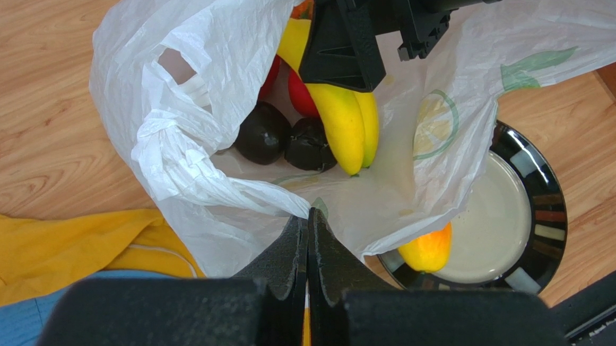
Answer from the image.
the plastic bag located at (205, 36) distance from viewpoint (cm)	16
the surface at (543, 35) ↔ the table located at (29, 100) distance (cm)	53
distance from camera to the table located at (29, 100) (cm)	40
